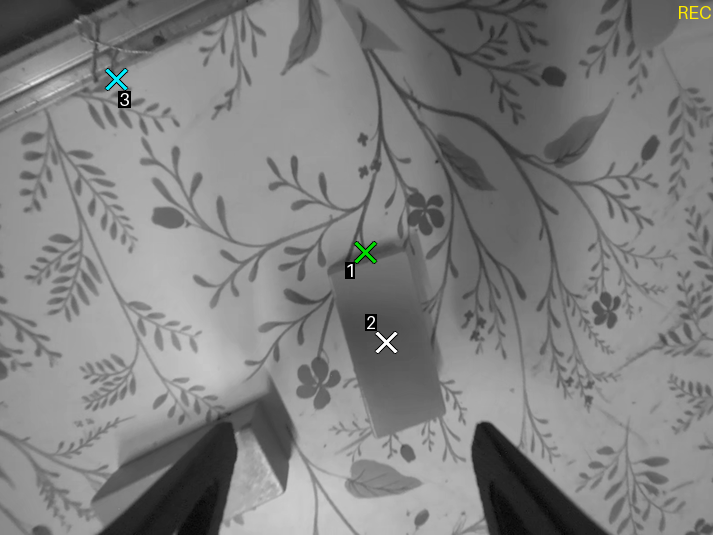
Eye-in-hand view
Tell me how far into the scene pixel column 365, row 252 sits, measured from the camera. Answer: 4.6 inches
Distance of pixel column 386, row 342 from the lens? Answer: 4.1 inches
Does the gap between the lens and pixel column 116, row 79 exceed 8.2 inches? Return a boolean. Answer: false
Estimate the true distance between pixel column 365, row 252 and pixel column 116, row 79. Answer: 4.0 inches
